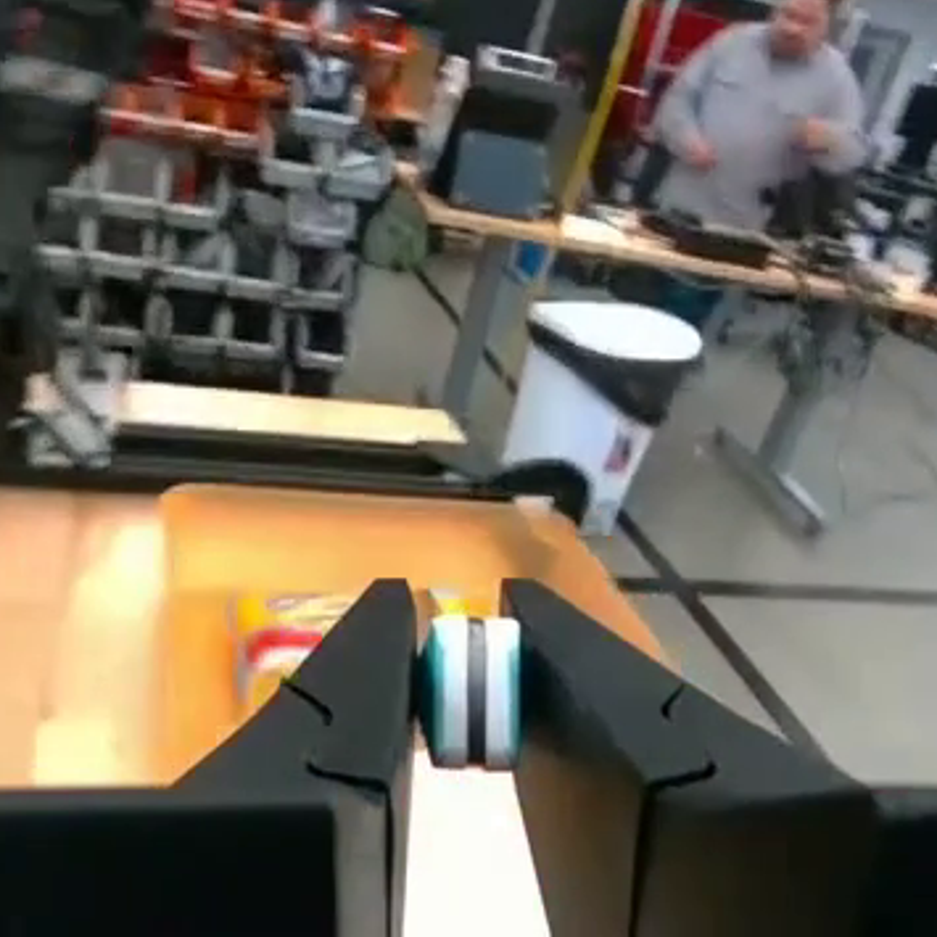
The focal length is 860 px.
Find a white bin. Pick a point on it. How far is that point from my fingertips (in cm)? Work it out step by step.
Where the fingertips would meet: pixel (452, 612), depth ≈ 10.9 cm
White bin: pixel (613, 352), depth ≈ 198.2 cm
Forward = object depth − fingertip depth = 198.2 − 10.9 = 187.3 cm
Right of the fingertips ≈ 55.7 cm
Down from the fingertips ≈ -28.4 cm
Distance = √(forward² + right² + down²) = √(187.3² + 55.7² + (-28.4)²) = 197.5 cm
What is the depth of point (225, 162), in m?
2.064
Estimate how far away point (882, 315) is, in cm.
250.3
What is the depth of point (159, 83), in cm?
197.9
